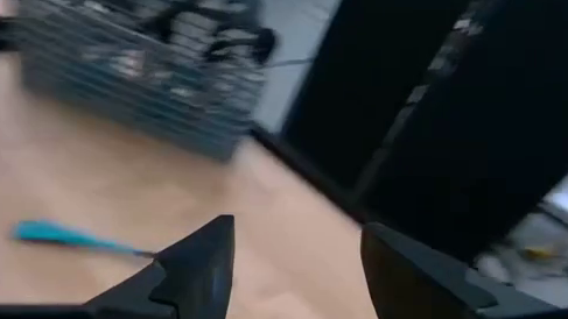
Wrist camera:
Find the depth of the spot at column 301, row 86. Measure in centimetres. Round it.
173cm
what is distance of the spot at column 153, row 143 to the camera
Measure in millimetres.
484mm
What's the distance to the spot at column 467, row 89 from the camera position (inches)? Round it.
49in
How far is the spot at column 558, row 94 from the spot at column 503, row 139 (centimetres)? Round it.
20cm
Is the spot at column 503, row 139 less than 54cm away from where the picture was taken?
No
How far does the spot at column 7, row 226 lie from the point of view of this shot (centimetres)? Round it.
32cm
